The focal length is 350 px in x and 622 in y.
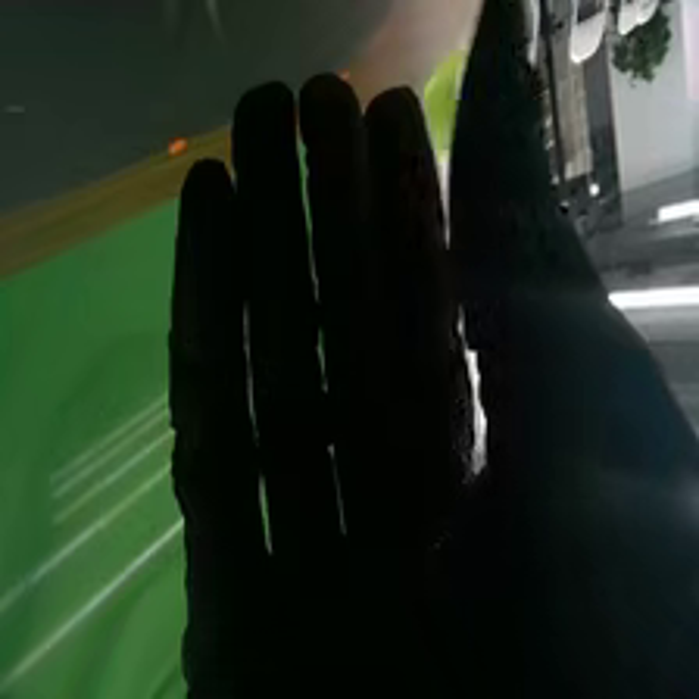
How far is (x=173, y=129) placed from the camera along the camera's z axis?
0.785 feet
